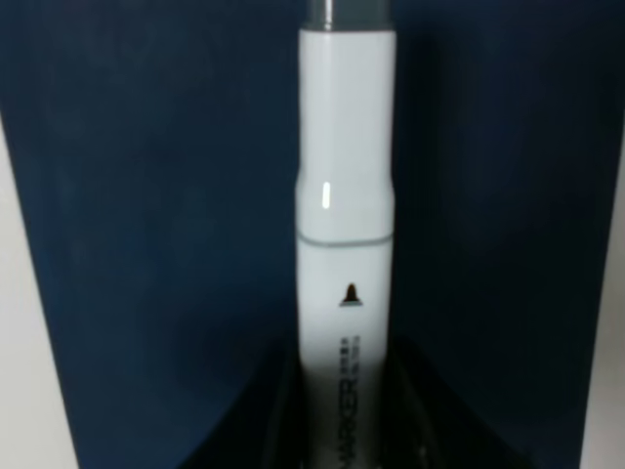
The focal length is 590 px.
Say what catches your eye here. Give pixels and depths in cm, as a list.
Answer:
- pen (345, 225): 9.2 cm
- blue notebook cover (146, 194): 15.7 cm

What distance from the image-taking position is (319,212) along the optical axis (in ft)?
0.30

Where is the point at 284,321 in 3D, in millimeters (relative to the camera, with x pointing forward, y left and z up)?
(169, 9, -24)

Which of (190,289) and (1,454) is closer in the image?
(190,289)

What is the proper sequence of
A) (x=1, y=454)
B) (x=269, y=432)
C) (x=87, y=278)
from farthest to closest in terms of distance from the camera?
(x=1, y=454)
(x=87, y=278)
(x=269, y=432)

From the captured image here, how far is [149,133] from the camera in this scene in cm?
15.1

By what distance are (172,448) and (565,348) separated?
122 millimetres

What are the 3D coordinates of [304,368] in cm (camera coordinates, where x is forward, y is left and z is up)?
(10.7, 0.2, -2.3)

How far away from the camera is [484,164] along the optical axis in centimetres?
15.6

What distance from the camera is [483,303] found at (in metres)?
0.17

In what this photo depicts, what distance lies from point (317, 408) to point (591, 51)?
0.362 feet

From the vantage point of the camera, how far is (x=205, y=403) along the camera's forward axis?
17.7 centimetres

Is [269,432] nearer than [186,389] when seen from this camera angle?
Yes

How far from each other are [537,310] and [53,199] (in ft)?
0.45

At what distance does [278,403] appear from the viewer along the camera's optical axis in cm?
9.5

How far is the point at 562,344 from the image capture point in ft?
0.57

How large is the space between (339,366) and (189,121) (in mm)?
80

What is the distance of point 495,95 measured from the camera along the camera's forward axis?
0.15 metres
